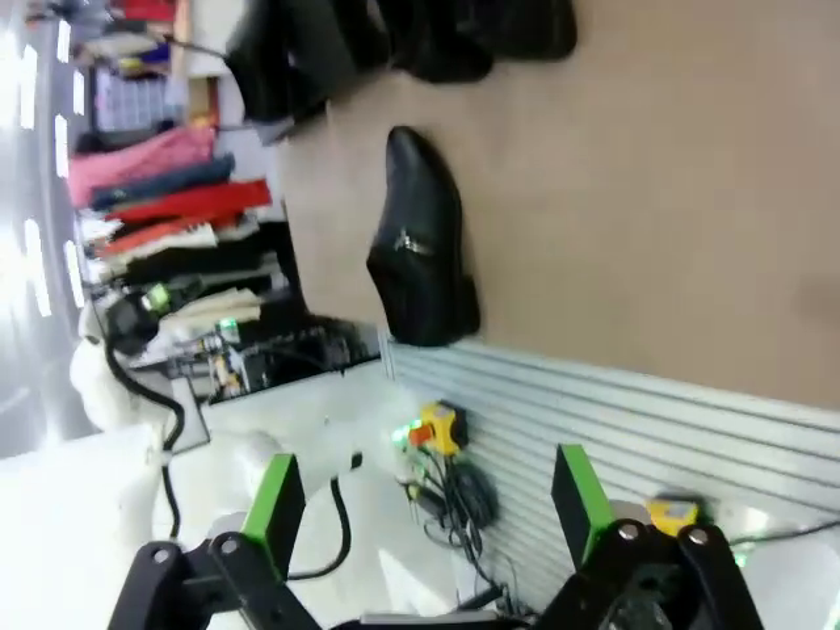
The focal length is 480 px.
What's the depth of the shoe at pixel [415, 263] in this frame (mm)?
507 mm
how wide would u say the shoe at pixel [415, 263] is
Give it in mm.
102 mm
